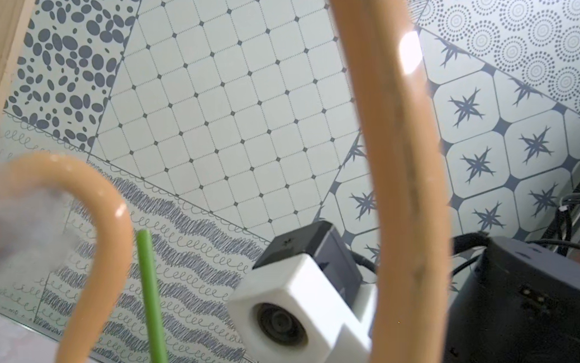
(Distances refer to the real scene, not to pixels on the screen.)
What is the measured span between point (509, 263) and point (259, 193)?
1.371 feet

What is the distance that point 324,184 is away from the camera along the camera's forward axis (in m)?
0.596

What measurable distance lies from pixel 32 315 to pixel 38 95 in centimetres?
34.6

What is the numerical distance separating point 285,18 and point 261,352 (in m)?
0.491

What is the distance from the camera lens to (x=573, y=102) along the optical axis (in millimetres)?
640

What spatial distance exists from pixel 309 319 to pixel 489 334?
10.8cm

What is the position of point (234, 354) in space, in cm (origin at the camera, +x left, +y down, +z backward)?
(9.7, 28.0, -62.0)

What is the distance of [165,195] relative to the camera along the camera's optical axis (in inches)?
22.04

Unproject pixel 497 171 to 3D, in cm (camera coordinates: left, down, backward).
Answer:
(-28.9, -0.7, -64.0)

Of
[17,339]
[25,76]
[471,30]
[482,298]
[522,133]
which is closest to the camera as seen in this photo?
[482,298]

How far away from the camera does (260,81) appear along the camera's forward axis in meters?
0.557

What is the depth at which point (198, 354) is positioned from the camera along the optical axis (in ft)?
2.002

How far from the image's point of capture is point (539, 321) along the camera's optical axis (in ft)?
0.590

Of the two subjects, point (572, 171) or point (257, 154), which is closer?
point (257, 154)

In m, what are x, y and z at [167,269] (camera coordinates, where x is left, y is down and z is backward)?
(0.201, 0.134, -0.578)

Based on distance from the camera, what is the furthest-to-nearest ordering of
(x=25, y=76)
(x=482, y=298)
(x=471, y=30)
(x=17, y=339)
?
(x=471, y=30), (x=25, y=76), (x=17, y=339), (x=482, y=298)

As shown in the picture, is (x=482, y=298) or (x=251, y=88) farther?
(x=251, y=88)

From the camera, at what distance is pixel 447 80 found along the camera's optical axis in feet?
1.974

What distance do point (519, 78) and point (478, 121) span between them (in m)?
0.070

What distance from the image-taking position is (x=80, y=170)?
0.072 m

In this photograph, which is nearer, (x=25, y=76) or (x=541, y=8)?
(x=25, y=76)

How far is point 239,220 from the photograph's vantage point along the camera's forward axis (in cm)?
58.4

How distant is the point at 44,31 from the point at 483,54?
24.11 inches
